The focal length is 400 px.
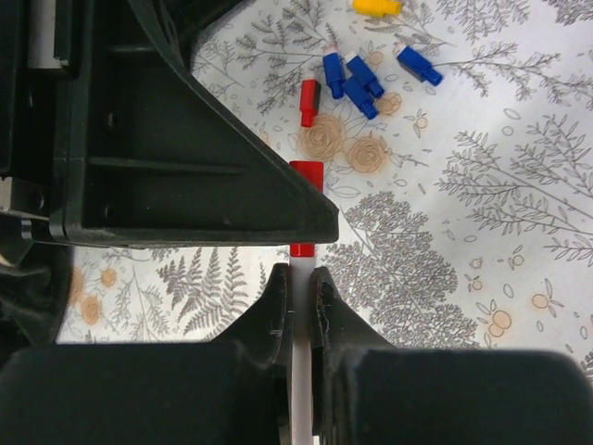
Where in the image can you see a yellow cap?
(376,7)

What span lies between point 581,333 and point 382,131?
0.18m

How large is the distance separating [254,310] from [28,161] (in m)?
0.08

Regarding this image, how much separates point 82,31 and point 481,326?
0.816ft

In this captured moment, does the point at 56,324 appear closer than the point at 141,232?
No

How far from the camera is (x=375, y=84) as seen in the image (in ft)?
0.93

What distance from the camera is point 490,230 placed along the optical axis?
9.79 inches

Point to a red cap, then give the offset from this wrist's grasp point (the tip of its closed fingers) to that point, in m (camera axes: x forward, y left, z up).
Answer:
[307, 172], offset (0.000, -0.001, 0.038)

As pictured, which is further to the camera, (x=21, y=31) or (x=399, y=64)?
(x=399, y=64)

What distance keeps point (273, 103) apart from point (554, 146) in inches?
8.15

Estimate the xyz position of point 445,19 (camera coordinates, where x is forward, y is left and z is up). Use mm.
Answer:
(279, -105, 143)

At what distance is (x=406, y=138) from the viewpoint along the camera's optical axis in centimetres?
28.1

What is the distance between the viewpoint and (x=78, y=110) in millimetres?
118

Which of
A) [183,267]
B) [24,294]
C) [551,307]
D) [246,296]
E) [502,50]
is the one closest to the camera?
[551,307]

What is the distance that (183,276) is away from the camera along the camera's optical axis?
13.90 inches

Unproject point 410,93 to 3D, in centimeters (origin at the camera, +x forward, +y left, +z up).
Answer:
(28.4, -8.1, 9.2)

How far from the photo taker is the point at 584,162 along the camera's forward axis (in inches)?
9.09

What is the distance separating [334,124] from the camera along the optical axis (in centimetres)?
30.7

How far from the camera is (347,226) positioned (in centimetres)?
29.2
